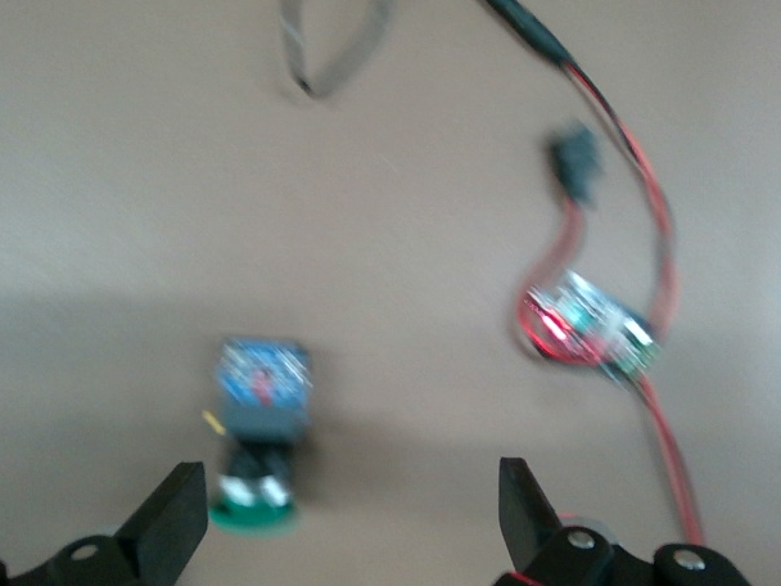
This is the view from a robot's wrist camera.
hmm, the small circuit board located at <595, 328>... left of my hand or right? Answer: right
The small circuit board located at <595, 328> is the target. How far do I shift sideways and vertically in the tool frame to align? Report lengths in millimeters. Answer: 113 millimeters to the right; 33 millimeters up
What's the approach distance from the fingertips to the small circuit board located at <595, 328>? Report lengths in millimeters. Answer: 84 millimeters
